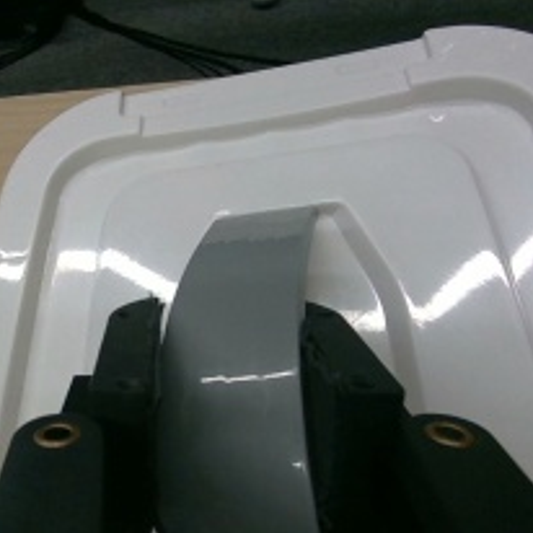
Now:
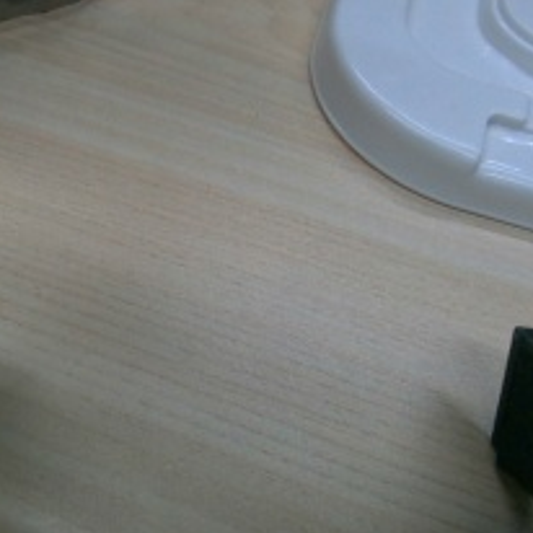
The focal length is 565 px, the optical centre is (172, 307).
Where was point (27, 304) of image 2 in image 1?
out of view
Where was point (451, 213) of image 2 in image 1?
out of view
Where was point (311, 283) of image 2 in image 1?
out of view
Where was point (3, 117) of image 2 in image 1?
out of view
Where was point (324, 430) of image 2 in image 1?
out of view
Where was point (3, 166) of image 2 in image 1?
out of view
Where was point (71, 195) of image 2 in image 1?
out of view
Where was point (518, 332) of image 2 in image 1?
on the gripper
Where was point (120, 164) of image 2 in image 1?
out of view
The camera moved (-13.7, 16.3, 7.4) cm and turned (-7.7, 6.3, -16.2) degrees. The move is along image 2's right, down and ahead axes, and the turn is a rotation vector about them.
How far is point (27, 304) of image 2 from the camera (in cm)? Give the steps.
Same point in image 1: out of view, so can't triangulate
Estimated depth ≈ 11.0 cm
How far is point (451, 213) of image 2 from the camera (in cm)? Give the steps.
Same point in image 1: out of view, so can't triangulate
Estimated depth ≈ 12.0 cm
